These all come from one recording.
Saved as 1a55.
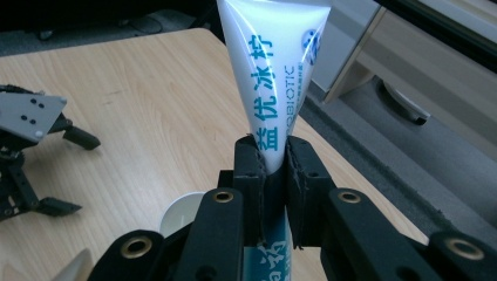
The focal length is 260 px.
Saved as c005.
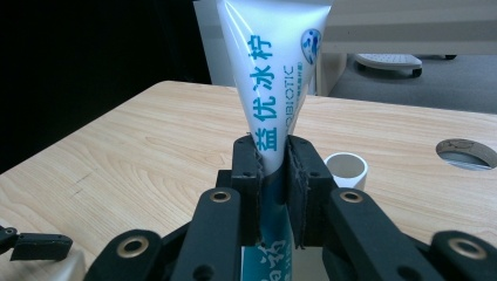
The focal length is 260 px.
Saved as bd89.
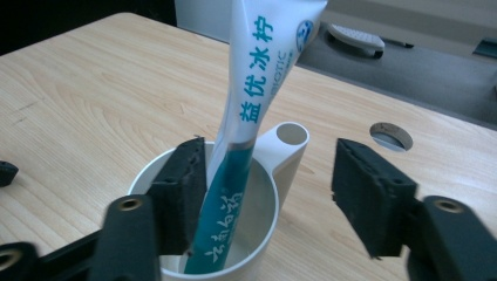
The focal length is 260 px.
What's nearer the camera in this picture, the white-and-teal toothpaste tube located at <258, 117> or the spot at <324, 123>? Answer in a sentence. Of the spot at <324, 123> and the white-and-teal toothpaste tube located at <258, 117>, the one nearer the lens is the white-and-teal toothpaste tube located at <258, 117>.
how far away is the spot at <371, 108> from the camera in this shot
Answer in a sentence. The spot at <371, 108> appears at a camera distance of 13.5 in.
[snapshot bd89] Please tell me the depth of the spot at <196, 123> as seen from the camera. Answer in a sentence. The spot at <196, 123> lies at roughly 12.0 in from the camera.
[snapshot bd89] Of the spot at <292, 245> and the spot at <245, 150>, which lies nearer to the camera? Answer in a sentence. Comparing how far the spot at <292, 245> and the spot at <245, 150> are from the camera, the nearer is the spot at <245, 150>.
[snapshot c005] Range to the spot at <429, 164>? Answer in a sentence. The camera is separated from the spot at <429, 164> by 9.9 in.
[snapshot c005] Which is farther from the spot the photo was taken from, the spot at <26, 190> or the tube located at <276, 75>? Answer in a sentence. Out of the spot at <26, 190> and the tube located at <276, 75>, the one further from the camera is the spot at <26, 190>.
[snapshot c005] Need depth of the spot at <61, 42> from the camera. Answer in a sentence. In camera coordinates, the spot at <61, 42> has a depth of 45.6 in.
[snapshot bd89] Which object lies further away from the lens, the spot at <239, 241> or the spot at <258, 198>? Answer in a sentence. Given the spot at <239, 241> and the spot at <258, 198>, the farther one from the lens is the spot at <239, 241>.
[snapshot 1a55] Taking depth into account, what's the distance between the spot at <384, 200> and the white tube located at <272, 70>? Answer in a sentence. As the crow flies, the spot at <384, 200> to the white tube located at <272, 70> is 16.8 in.
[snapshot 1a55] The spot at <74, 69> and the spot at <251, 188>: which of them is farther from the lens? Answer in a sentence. Ranking the spot at <74, 69> and the spot at <251, 188> by depth, the farther comes out as the spot at <74, 69>.
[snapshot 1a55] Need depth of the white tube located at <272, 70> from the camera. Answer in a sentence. The distance between the camera and the white tube located at <272, 70> comes out to 3.4 in.
